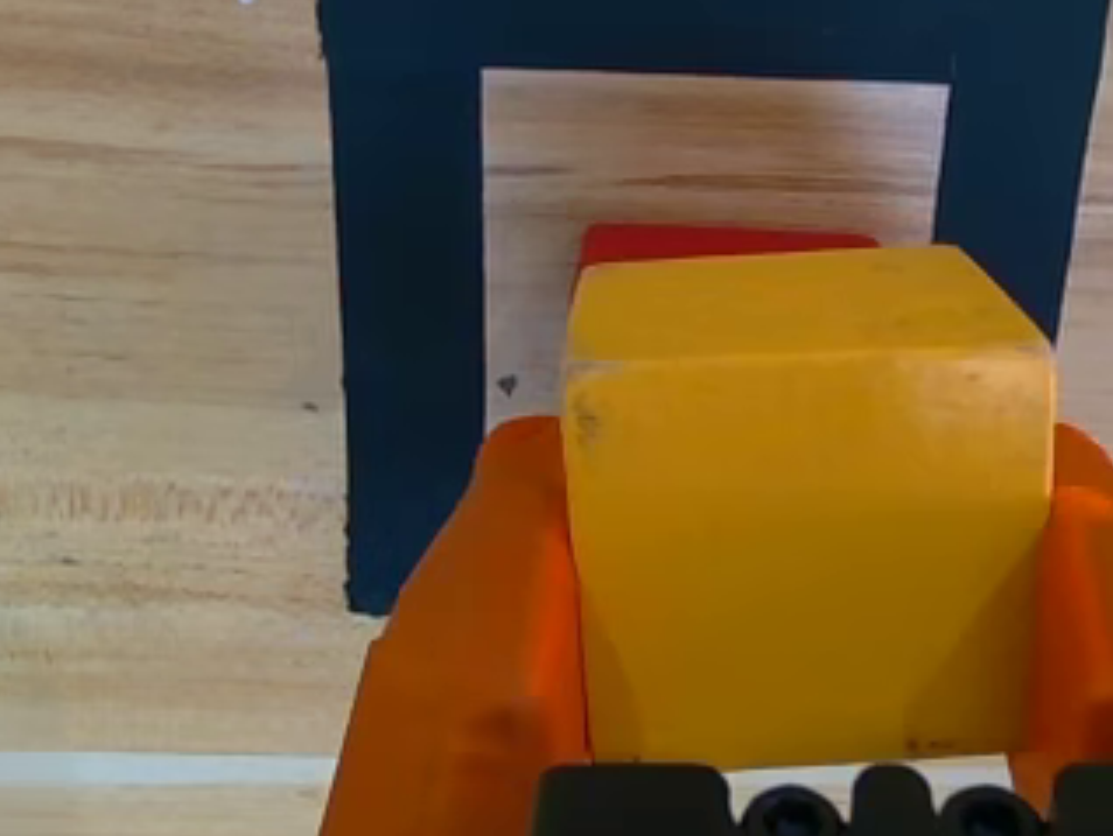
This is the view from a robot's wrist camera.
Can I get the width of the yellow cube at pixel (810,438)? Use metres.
0.040 m
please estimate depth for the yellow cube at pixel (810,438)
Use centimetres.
11.3 cm
